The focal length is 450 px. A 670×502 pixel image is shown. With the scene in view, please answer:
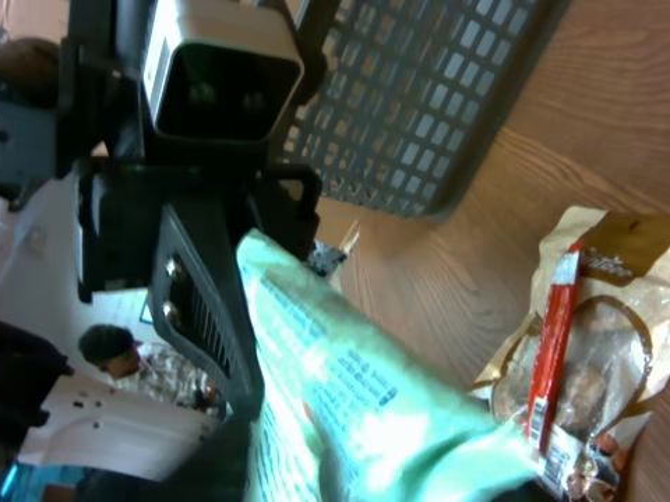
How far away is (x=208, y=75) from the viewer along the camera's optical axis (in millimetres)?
141

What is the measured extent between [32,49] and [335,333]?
256 millimetres

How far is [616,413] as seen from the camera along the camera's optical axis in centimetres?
27.7

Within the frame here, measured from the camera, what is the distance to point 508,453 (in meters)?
0.064

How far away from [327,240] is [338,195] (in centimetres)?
47.3

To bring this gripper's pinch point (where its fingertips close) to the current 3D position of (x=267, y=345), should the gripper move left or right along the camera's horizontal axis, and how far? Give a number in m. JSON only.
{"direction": "left", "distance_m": 0.020}

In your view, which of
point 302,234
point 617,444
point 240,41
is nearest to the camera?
point 240,41

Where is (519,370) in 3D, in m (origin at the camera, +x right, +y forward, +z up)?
(0.154, 0.369, -0.099)

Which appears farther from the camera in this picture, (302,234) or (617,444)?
(617,444)

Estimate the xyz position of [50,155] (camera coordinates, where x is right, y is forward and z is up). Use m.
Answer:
(-0.138, 0.226, 0.047)

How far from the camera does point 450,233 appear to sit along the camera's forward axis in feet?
1.930

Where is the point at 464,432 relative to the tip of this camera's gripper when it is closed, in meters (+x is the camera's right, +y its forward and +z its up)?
(0.016, -0.025, 0.006)

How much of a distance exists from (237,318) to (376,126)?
1.369 feet

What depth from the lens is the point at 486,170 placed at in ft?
1.809

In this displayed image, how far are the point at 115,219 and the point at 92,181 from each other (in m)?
0.015

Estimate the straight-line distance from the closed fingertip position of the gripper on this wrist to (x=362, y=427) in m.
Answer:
0.020

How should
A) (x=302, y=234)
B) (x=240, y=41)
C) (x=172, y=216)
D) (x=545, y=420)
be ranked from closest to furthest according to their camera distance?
(x=240, y=41)
(x=172, y=216)
(x=302, y=234)
(x=545, y=420)

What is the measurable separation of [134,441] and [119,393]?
4.4cm

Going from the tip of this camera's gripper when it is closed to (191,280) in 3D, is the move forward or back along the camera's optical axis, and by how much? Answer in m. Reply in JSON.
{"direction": "forward", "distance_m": 0.074}

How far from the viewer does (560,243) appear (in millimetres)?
365

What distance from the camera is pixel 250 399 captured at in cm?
13.7

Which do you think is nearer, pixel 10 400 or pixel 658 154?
pixel 658 154

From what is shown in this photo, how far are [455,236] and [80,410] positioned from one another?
1.434ft

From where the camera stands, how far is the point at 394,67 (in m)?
0.489

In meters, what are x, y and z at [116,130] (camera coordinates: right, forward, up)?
(-0.113, 0.240, 0.063)

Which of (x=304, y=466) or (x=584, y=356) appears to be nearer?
(x=304, y=466)

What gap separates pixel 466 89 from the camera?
0.517 metres
